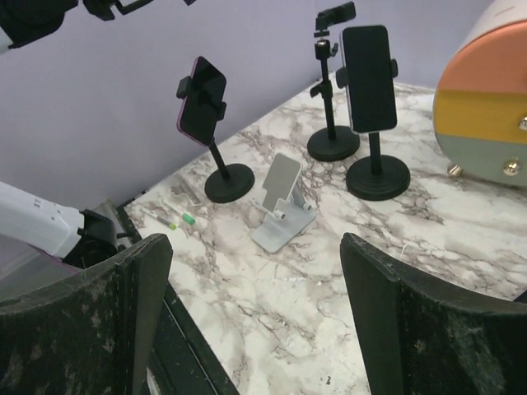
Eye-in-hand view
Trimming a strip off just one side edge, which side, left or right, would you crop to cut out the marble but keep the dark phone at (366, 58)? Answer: left
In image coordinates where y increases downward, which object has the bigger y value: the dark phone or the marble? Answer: the marble
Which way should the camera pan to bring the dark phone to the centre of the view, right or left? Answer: right
